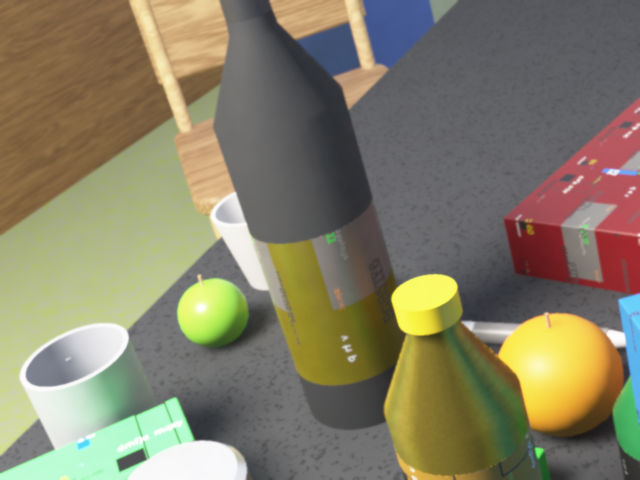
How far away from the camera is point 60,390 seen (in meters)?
0.647

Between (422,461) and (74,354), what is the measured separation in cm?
34.1

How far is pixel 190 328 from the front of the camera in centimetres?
83.6

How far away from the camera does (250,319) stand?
0.888m

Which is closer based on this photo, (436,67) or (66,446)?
(66,446)

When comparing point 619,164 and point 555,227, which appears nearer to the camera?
point 555,227

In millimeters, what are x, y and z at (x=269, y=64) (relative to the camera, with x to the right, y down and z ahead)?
(-31, -107, 605)

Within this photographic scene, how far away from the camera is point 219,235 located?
1606 mm

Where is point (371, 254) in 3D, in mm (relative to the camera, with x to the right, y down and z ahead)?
(34, 10, 661)

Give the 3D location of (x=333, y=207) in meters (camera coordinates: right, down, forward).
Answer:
(0.009, -0.021, 0.633)

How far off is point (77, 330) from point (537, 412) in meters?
0.328

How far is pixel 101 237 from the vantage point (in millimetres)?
2801

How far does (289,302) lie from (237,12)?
0.195 meters

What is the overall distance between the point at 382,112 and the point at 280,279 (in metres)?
0.645

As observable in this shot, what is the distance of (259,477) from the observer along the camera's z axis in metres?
0.689

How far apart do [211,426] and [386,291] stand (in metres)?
0.186

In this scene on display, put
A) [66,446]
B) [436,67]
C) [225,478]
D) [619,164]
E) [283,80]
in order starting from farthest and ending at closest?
[436,67] > [619,164] > [66,446] > [283,80] > [225,478]

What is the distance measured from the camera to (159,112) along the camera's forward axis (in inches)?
141.13

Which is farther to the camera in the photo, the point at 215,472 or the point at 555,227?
the point at 555,227

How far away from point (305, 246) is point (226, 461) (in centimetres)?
16.3

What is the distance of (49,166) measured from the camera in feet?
10.443

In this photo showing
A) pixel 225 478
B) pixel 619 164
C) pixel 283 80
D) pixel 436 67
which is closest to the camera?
pixel 225 478

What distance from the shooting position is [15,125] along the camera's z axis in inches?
120.84
